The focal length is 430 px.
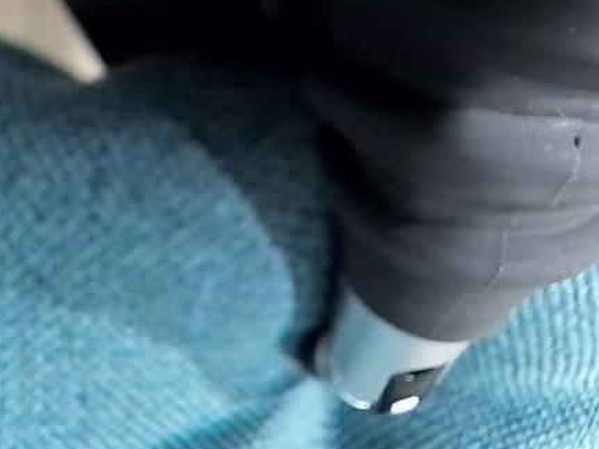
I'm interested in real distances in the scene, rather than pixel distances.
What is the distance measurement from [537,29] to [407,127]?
0.020 m

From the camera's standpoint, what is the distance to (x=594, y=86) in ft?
0.206

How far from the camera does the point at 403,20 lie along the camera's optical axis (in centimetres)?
6.6

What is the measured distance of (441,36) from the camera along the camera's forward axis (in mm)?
63

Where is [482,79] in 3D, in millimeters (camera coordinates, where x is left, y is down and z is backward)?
(-26, -21, -64)

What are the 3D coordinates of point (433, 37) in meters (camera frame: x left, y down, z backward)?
(-0.019, -0.026, -0.064)

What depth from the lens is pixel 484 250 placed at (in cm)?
6.8

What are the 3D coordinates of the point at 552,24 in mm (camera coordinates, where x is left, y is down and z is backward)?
(-32, -25, -58)

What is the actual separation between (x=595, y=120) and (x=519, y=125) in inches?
0.50

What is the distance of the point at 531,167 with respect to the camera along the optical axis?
6.6cm

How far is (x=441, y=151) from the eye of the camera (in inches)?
2.55

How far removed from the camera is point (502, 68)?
62mm

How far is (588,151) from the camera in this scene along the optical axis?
67 millimetres

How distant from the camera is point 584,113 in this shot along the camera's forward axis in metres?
0.067
